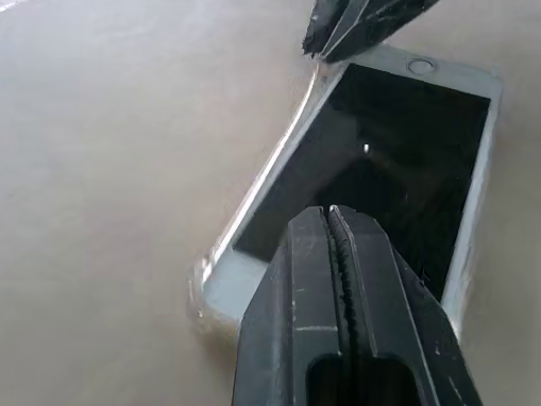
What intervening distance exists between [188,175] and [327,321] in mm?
78

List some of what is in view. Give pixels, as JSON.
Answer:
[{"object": "clear case", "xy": [201, 292]}]

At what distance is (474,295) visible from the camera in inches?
4.13

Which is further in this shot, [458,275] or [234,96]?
[234,96]

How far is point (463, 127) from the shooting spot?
14.1 cm

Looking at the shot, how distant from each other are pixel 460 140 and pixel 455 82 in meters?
0.03

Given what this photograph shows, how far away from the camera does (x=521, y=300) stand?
0.347ft

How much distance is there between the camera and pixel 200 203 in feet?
0.40

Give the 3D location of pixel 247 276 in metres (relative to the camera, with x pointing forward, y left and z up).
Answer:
(0.108, 0.006, -0.019)

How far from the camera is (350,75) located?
158 mm

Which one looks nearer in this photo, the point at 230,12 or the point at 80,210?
the point at 80,210

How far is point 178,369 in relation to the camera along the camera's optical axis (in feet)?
0.31

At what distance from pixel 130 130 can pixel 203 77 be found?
36 mm

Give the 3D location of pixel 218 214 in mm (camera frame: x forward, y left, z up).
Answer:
(119, 15, -3)

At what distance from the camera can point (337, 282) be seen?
67 millimetres

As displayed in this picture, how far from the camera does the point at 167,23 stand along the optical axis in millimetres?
177

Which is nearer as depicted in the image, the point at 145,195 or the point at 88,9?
the point at 145,195

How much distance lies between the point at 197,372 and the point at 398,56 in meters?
0.14
